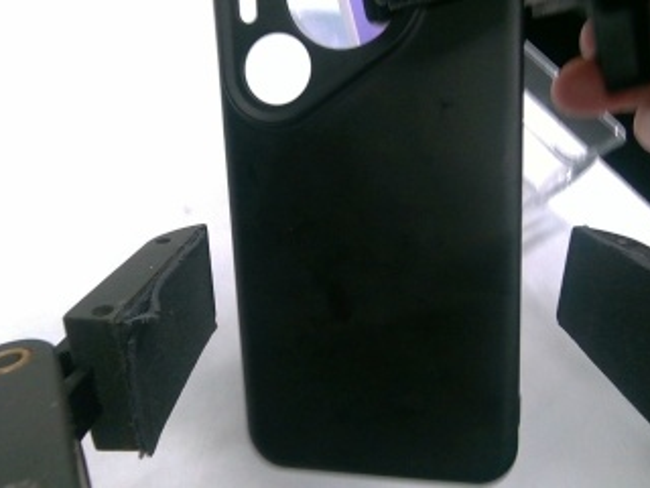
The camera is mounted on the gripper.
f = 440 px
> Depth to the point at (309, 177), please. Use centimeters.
11.3
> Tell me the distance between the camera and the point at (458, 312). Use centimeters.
10.9
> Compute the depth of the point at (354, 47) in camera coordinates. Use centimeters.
10.5
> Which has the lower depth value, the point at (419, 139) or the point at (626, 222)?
point at (419, 139)
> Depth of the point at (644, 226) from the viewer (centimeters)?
37.3
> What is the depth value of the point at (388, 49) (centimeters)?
10.4
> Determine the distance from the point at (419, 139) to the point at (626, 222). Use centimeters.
35.2
